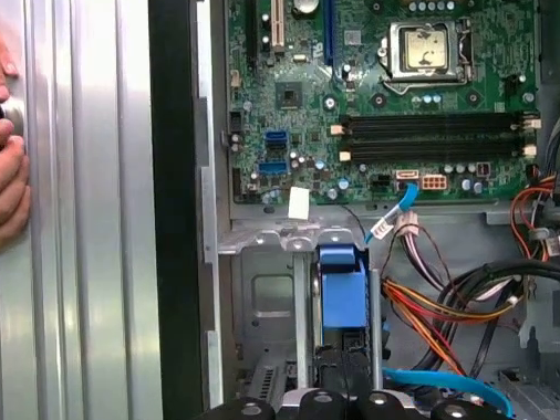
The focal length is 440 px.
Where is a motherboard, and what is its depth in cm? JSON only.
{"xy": [381, 48], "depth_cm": 35.1}
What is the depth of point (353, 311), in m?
0.215
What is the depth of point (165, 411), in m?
0.201
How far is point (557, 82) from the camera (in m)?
0.356
